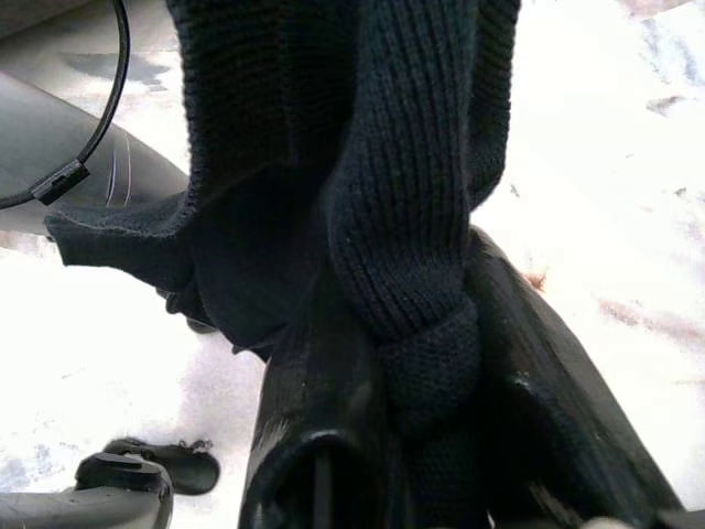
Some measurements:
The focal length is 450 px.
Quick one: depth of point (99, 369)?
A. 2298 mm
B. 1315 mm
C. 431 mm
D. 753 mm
D.
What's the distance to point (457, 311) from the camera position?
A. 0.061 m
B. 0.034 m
A.
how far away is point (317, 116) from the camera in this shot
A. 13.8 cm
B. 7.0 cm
B.
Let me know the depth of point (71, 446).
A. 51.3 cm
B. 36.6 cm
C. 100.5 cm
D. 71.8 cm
D.
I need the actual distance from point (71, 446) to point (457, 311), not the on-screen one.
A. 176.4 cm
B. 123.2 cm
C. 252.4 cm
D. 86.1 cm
D.
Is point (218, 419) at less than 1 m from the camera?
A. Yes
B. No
A.
